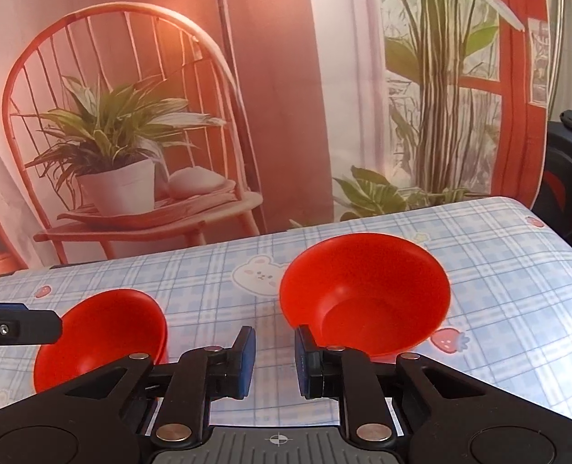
Does the spot at (241, 216) lie farther from the camera than the spot at (464, 284)? Answer yes or no.
Answer: yes
Under 100 centimetres from the camera, the spot at (476, 170)? Answer yes or no.
Answer: yes
Can you measure the spot at (241, 216) to the spot at (476, 170)? Roughly is fine. Say it as you would aloud.
Answer: forty-one centimetres
Depth-wise, the spot at (239, 376) or the spot at (55, 60): which comes first?
Answer: the spot at (239, 376)
Of the two, the spot at (275, 272) and the spot at (410, 263), which is closest to the camera?
Answer: the spot at (410, 263)
